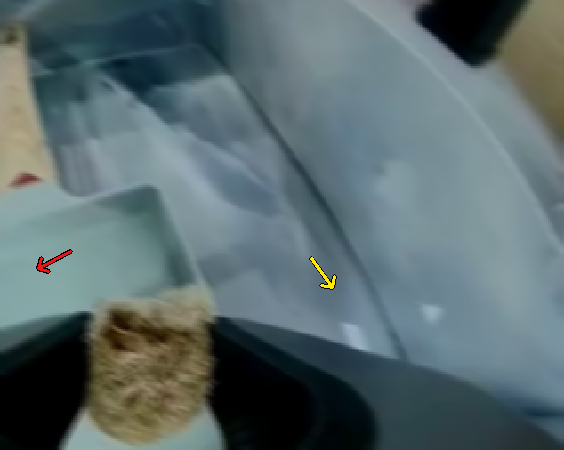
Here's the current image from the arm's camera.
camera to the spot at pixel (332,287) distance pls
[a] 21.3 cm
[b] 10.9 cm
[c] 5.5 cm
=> a
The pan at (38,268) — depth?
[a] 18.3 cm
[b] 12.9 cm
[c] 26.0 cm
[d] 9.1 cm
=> b
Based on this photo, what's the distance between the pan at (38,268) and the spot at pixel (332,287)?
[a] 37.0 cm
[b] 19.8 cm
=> b
